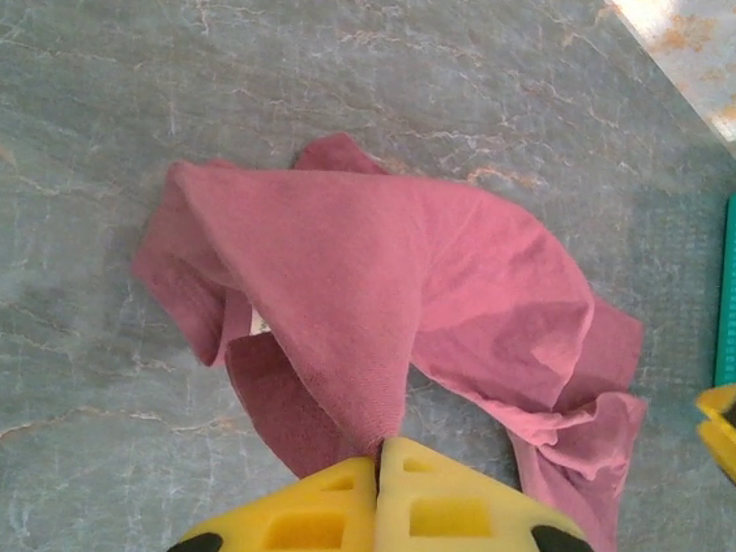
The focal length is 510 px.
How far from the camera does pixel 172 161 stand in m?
0.288

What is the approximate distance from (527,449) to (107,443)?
0.986 feet

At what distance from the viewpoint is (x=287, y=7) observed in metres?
0.334

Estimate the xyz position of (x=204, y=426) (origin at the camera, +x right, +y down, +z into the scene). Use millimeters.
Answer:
(-92, 84, 287)

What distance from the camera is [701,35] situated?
55.0 centimetres

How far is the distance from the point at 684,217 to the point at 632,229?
115 millimetres

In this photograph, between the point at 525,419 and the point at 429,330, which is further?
the point at 525,419

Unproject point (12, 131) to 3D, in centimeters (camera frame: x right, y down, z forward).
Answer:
(-17.3, -7.0, 24.8)

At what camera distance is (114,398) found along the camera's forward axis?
0.264 meters

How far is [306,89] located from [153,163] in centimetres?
11.3

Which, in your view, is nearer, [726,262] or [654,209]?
[654,209]

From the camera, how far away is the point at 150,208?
0.280 metres

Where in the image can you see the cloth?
(390, 265)

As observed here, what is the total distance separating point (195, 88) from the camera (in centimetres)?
29.8

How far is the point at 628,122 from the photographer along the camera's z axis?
1.783 ft

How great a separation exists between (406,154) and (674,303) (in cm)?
38.9

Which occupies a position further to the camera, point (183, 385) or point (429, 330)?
point (429, 330)

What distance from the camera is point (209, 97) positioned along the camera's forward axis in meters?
0.302
